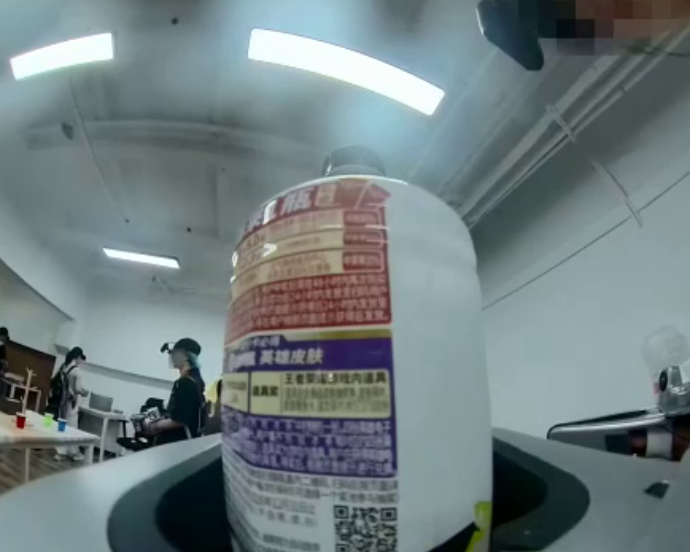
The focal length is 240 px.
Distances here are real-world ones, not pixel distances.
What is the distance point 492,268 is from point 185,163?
3791 millimetres

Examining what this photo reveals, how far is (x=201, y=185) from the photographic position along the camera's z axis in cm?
284.0

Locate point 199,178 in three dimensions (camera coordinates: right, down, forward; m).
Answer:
(-1.808, -1.239, 2.758)

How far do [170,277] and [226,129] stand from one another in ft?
10.956

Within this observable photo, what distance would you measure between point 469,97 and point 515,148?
721mm

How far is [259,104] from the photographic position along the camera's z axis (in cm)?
212.0

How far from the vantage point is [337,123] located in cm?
228.1

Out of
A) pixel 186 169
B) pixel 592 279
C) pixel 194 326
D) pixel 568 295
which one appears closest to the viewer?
pixel 592 279

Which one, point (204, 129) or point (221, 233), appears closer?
point (204, 129)

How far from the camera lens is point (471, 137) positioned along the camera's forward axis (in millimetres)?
2176

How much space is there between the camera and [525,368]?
5.853 feet

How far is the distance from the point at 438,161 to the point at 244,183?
7.492 feet

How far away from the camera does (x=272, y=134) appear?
2.308 meters

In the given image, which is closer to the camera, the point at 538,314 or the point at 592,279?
the point at 592,279

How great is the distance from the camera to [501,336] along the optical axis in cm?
213.0

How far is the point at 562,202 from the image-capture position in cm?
175.6

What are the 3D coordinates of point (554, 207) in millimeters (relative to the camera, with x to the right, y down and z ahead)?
(2001, -750, 1839)

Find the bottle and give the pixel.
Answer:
(348, 433)
